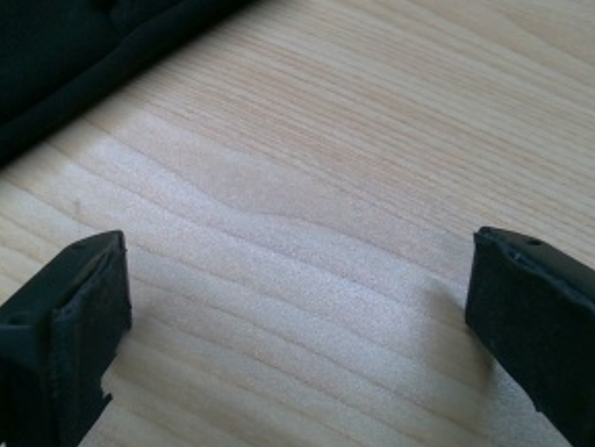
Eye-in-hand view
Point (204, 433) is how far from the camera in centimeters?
Approximately 9.1 cm.

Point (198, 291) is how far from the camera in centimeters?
Approximately 10.7 cm.

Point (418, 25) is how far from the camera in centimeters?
Approximately 16.0 cm.

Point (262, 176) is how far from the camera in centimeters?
Approximately 12.4 cm.

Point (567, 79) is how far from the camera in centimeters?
Approximately 15.2 cm.

